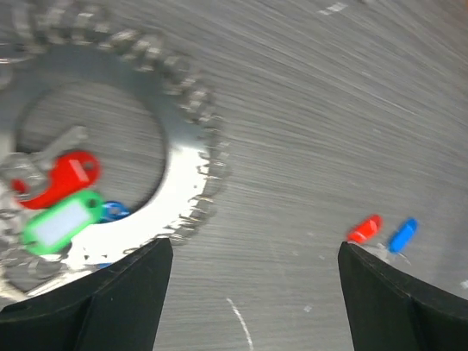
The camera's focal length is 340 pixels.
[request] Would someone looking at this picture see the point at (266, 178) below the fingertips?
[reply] No.
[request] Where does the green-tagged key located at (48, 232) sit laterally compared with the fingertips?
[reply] Best guess: 12.0 cm left.
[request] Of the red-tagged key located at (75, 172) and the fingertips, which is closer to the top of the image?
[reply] The red-tagged key located at (75, 172) is closer to the top edge than the fingertips.
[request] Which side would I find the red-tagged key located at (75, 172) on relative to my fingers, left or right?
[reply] Going by the photo, left.
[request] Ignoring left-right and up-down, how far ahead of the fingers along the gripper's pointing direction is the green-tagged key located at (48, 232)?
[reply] Approximately 3.1 cm.
